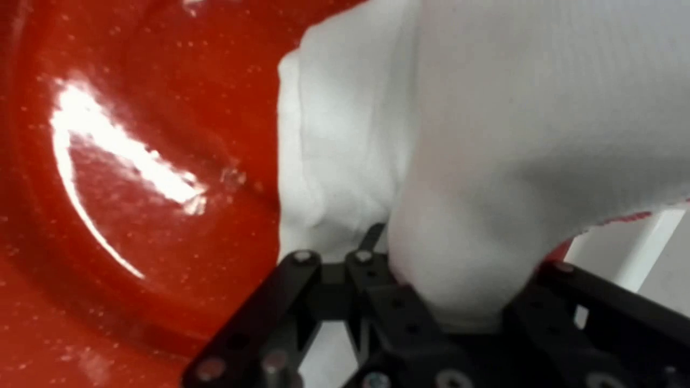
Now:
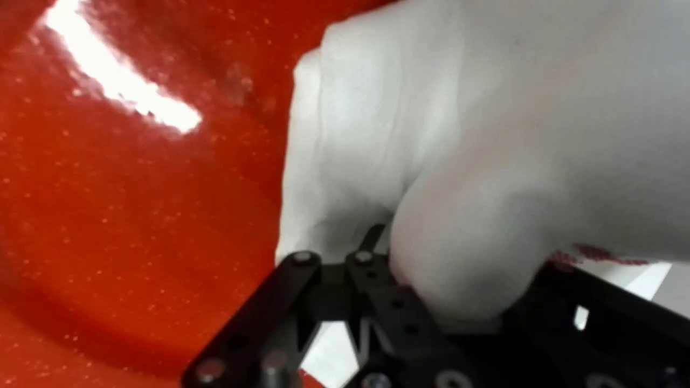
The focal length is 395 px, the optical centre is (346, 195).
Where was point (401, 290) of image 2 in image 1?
on the gripper
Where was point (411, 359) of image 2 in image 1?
on the gripper
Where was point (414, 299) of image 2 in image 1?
on the gripper
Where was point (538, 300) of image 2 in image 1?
on the gripper
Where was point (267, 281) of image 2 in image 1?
on the gripper
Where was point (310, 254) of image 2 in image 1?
on the gripper
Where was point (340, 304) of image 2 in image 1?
on the gripper
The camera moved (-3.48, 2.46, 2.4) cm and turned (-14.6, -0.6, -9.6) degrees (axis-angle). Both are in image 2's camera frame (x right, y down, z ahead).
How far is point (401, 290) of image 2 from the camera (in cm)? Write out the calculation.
Same point in image 1: it moves with the camera, so can't triangulate
Depth by eye ≈ 10.4 cm
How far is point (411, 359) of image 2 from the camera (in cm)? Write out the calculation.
Same point in image 1: it moves with the camera, so can't triangulate
Depth by eye ≈ 7.8 cm
